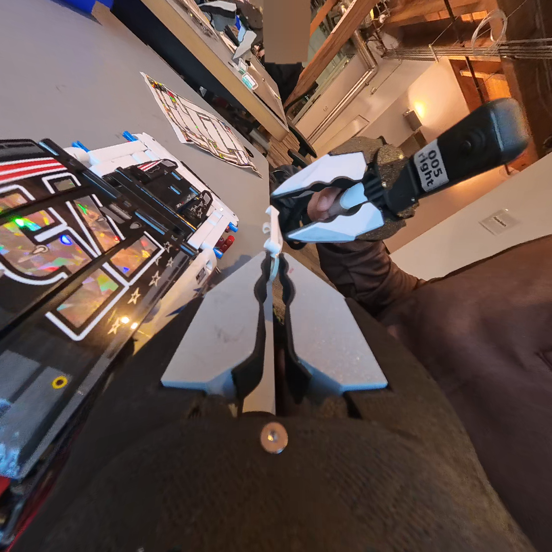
Estimate the camera's range to point x=86, y=390. Use cm. 6 centimeters.
Taking point x=165, y=337 as the reference, how far behind it is point x=445, y=388 in depth? Use cm. 11 centimeters.
I wonder if point x=475, y=309 is further away from the camera than point x=252, y=302. Yep.
what depth is point x=430, y=21 at
Use cm. 447 centimeters.
Check: point x=513, y=275 nearer than 17 centimeters to camera? Nope.
distance from point x=445, y=388 to point x=252, y=302? Use cm. 19 centimeters.
How long would a straight line from point x=86, y=390 to point x=165, y=337 be? Use cm. 2 centimeters.
